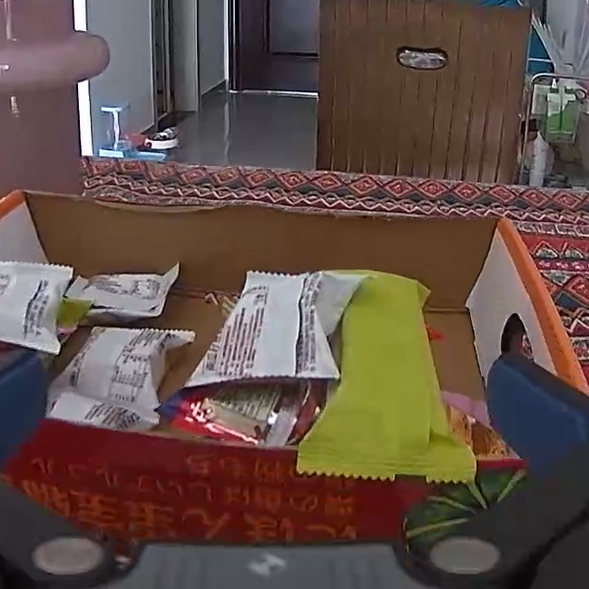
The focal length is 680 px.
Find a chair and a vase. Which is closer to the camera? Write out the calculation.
Chair: at (423, 88), depth ≈ 120.1 cm
Vase: at (28, 88), depth ≈ 54.9 cm
Compare the depths: 54.9 < 120.1
Closer: vase
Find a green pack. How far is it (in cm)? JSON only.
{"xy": [382, 375], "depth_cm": 23.3}
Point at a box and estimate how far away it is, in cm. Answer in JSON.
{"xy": [178, 488], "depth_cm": 22.6}
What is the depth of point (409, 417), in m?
0.21
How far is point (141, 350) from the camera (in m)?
0.34
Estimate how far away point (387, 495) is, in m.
0.21
